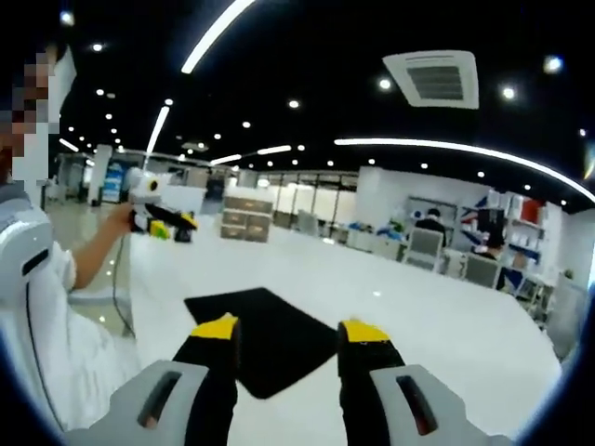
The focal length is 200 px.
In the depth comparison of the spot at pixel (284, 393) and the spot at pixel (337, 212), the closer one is the spot at pixel (284, 393).
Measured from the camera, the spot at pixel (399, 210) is 471 cm away.
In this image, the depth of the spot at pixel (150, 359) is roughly 16 cm.
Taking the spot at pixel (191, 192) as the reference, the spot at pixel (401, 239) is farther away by 139 cm.
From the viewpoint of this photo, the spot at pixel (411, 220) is 450 cm away.
